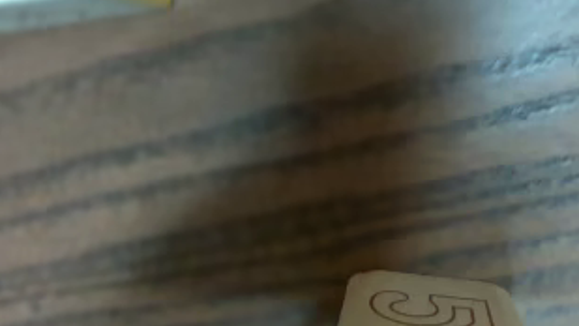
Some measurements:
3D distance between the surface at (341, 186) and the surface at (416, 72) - 2.4cm.
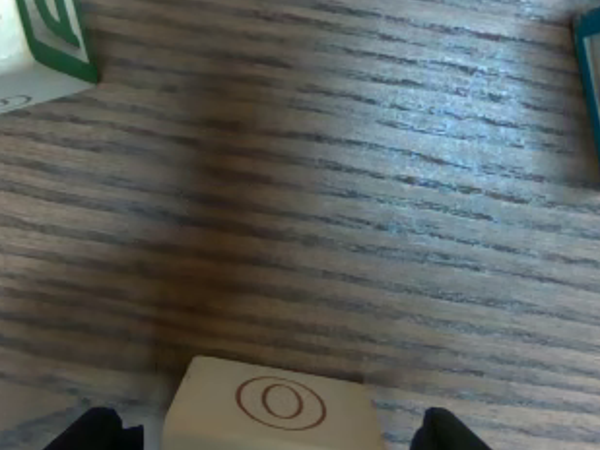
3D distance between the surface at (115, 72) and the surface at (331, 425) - 6.8cm.
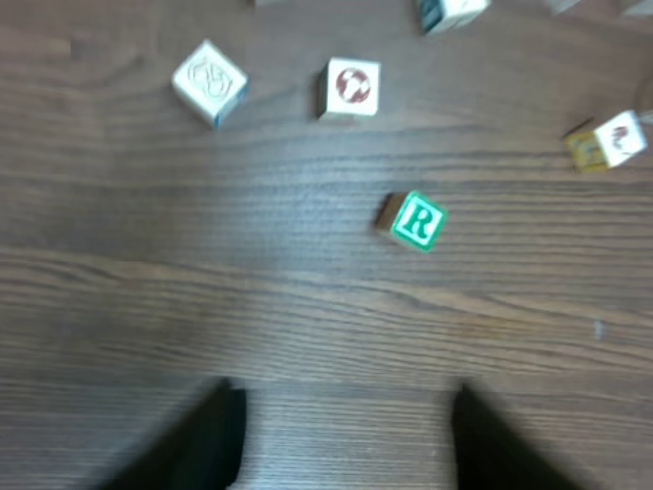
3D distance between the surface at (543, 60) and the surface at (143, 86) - 27.6cm.
